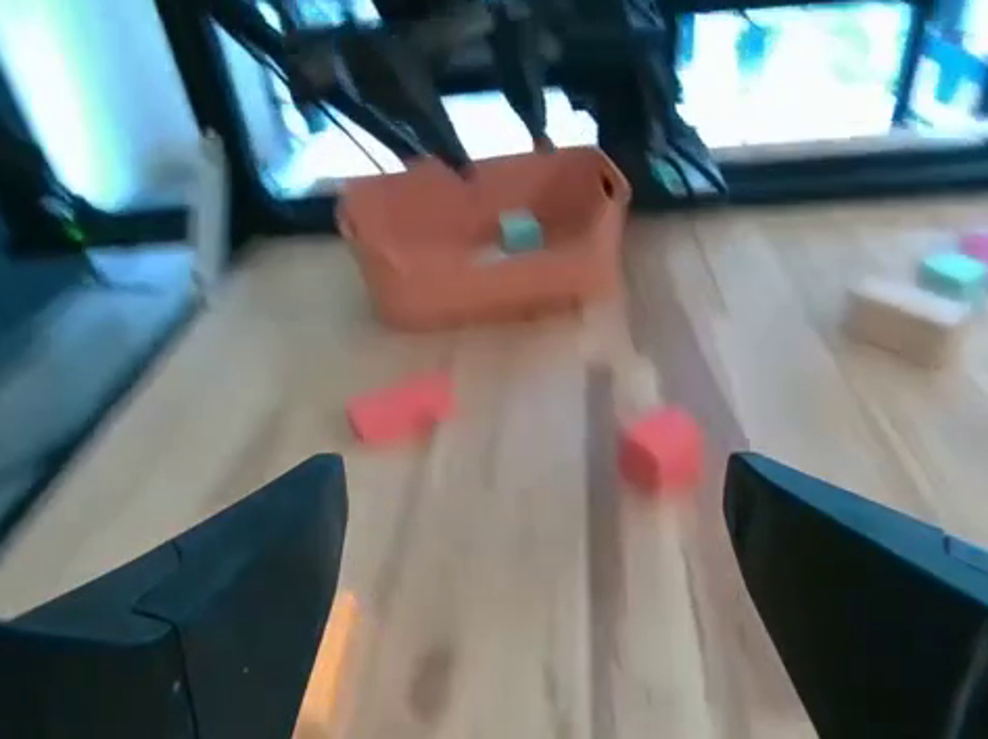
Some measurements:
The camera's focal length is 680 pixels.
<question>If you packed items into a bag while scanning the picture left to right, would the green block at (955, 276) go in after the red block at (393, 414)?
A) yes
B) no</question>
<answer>A) yes</answer>
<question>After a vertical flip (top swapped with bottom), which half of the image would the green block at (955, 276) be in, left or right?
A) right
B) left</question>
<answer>A) right</answer>
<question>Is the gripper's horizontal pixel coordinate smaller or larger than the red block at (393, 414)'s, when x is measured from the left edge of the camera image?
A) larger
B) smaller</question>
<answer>A) larger</answer>
